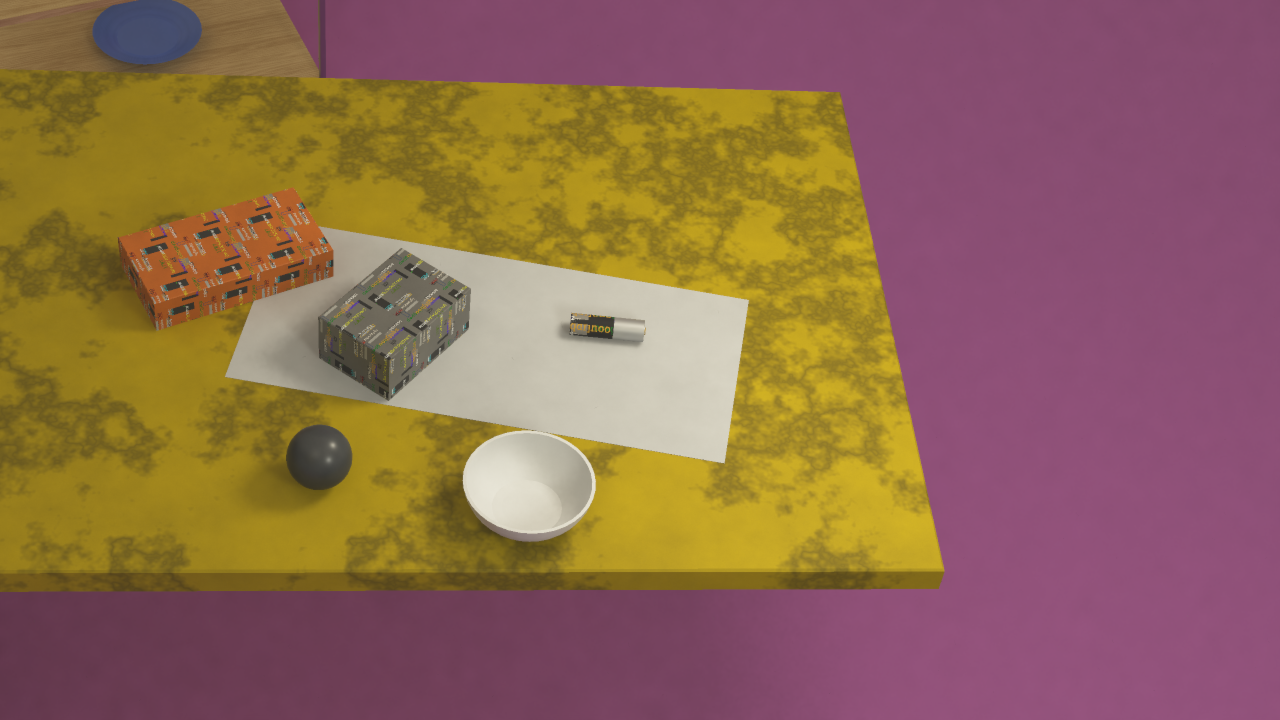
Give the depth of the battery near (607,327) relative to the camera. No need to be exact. roughly 2.0m
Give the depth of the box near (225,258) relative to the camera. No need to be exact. roughly 1.9m
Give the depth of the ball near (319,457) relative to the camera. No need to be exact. roughly 1.8m
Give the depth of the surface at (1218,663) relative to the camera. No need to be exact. roughly 2.6m
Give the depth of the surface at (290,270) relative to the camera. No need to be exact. roughly 2.0m
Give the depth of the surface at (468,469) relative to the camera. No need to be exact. roughly 1.8m
